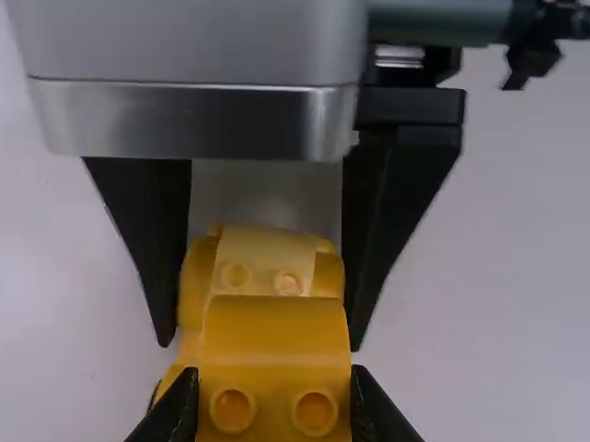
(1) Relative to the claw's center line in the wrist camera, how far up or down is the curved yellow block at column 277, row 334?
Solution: Up by 1.5 centimeters.
